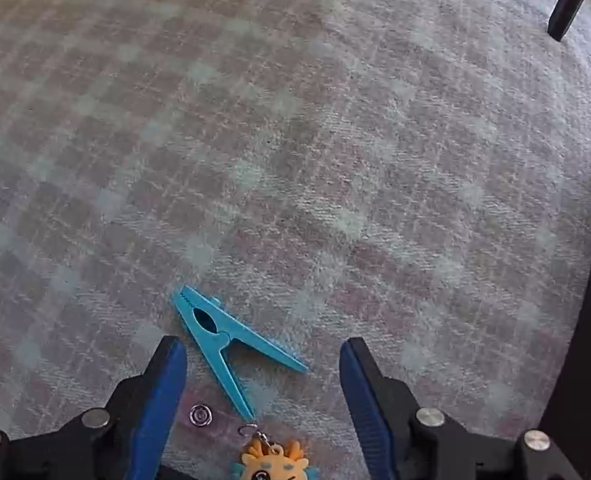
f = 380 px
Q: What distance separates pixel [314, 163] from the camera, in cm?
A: 16 cm.
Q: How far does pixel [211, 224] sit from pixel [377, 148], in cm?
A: 8 cm.
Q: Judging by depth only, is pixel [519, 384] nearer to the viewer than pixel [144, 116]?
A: Yes.
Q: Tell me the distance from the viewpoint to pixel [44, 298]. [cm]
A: 14 cm.
